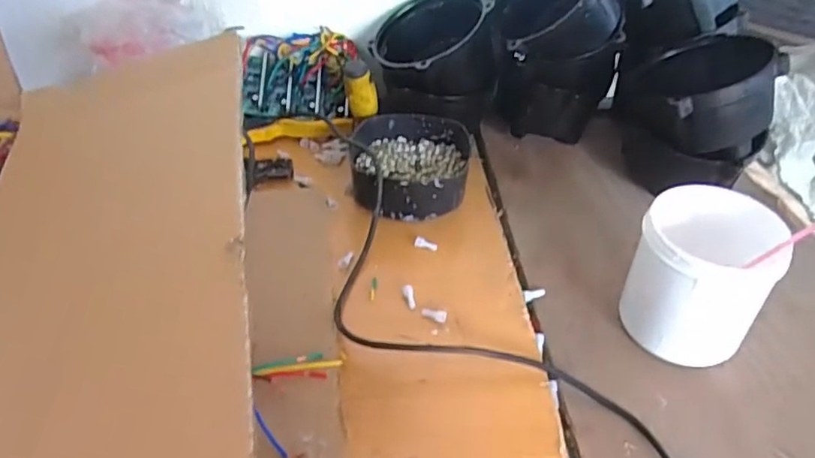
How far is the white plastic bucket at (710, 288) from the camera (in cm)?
44.8
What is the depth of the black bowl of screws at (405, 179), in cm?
60.7
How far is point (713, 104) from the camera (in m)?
0.54
